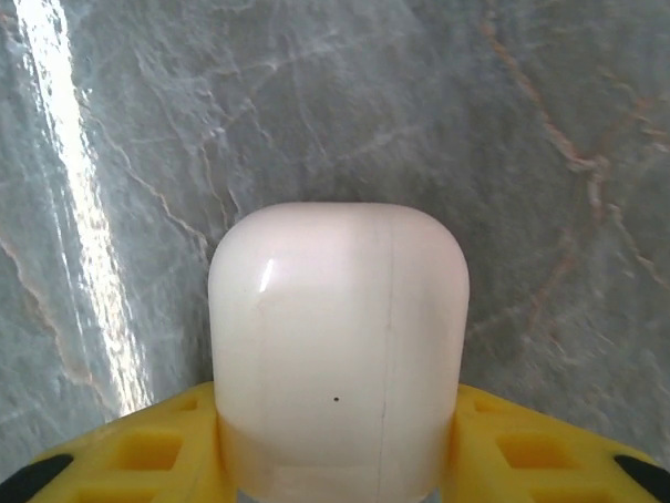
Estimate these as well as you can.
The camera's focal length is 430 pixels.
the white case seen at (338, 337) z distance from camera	6.9 centimeters
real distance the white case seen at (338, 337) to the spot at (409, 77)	5.6 centimeters
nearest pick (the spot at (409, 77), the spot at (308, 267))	The spot at (308, 267)
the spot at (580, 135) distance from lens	9.6 centimeters
